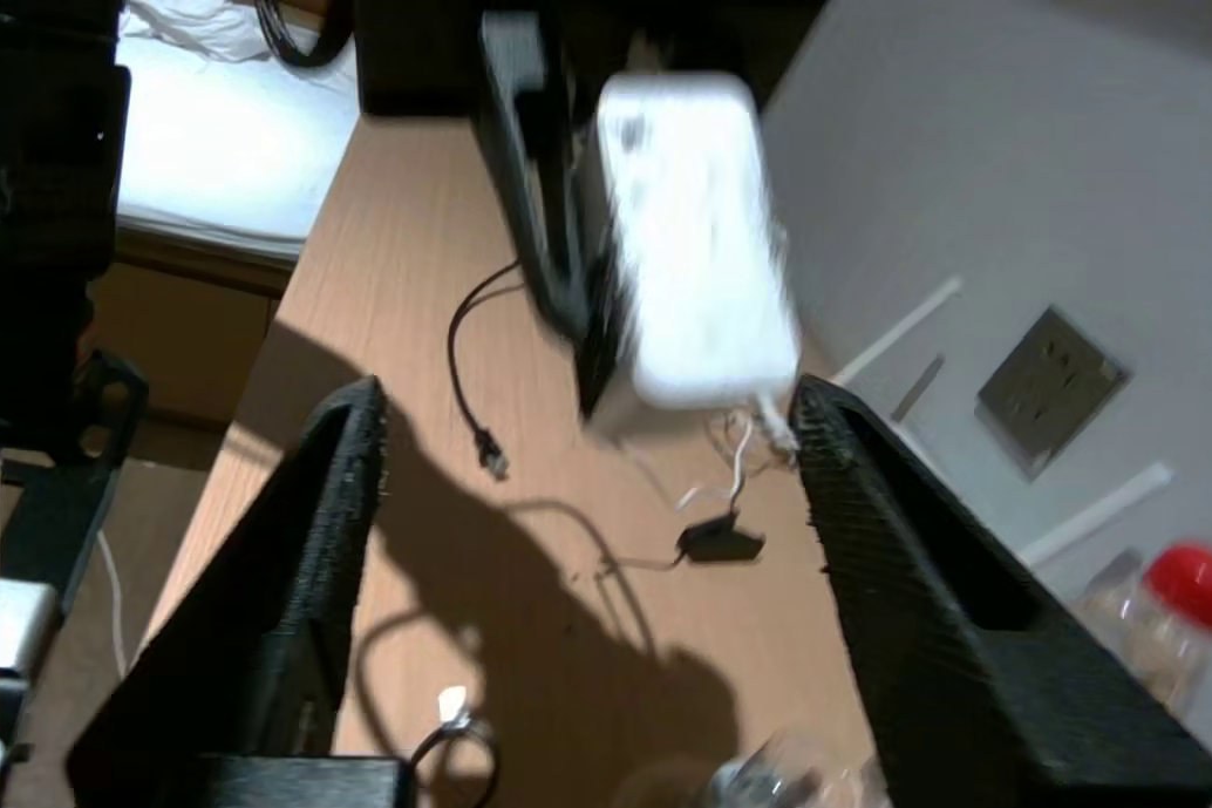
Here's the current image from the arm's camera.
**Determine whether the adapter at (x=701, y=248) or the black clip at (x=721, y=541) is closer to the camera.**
The adapter.

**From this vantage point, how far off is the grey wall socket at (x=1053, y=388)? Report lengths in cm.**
60.3 cm.

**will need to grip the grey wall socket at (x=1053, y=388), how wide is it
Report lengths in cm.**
10.4 cm.

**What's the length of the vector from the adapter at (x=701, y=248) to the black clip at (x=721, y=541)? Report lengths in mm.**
460 mm.

